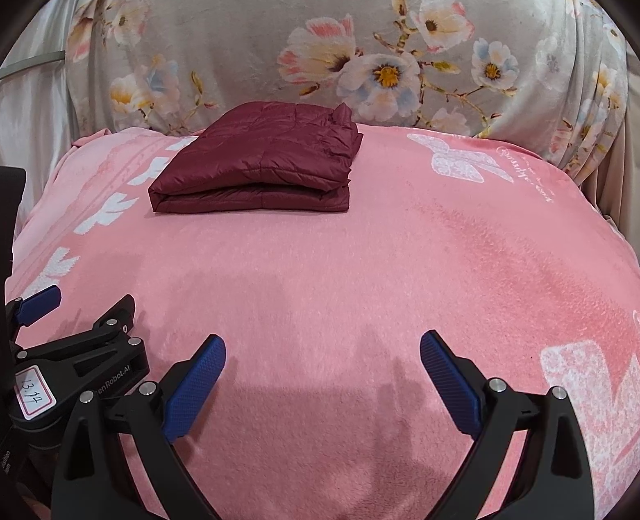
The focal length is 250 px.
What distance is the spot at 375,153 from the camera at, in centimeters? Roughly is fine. about 42 cm
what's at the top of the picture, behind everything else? light grey fabric with a floral print
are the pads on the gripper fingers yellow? no, they're dark blue
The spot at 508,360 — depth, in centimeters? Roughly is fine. about 13 cm
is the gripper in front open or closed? open
